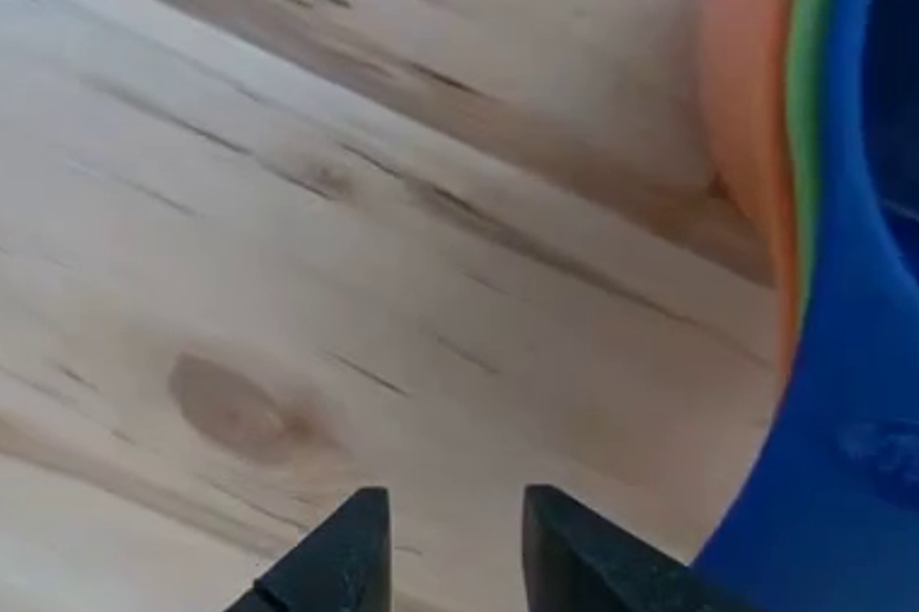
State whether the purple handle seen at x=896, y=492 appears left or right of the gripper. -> Right.
